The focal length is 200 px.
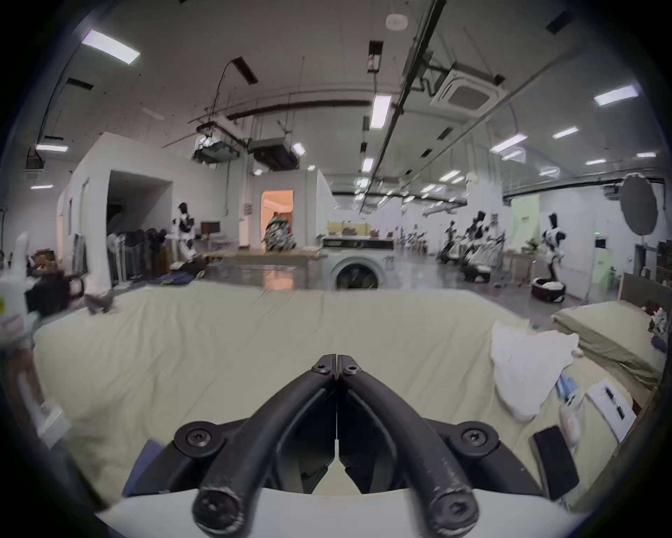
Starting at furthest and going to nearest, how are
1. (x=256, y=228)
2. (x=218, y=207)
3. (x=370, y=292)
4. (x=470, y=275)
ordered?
(x=256, y=228)
(x=218, y=207)
(x=470, y=275)
(x=370, y=292)

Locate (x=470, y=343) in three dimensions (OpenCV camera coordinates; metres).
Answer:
(0.402, 0.220, 0.480)

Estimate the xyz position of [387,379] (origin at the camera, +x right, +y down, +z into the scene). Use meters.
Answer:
(0.112, 0.239, 0.378)

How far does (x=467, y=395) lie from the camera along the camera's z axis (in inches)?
11.48

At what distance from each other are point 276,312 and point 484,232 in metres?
4.313

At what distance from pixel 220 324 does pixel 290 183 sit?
6.488 meters

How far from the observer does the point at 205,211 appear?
16.238 feet

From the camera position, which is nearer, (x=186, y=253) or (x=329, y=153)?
(x=186, y=253)

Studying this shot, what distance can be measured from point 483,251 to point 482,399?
173.97 inches

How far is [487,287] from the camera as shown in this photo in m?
3.169

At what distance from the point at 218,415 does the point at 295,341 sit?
30.2 cm

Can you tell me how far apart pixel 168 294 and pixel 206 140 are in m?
5.807

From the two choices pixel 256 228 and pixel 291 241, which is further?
pixel 256 228

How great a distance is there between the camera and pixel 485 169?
4824mm

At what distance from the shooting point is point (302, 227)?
6410 mm

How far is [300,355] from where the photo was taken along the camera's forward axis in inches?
18.42

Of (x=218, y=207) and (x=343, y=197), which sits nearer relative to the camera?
(x=218, y=207)

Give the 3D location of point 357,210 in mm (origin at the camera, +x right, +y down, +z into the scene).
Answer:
(879, -2374, 7833)

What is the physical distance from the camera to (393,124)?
149.24 inches

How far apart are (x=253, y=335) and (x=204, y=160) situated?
6749mm

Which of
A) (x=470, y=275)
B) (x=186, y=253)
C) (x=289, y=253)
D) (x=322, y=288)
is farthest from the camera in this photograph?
(x=470, y=275)

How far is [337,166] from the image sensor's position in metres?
7.604

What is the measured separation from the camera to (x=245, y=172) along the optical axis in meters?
5.655
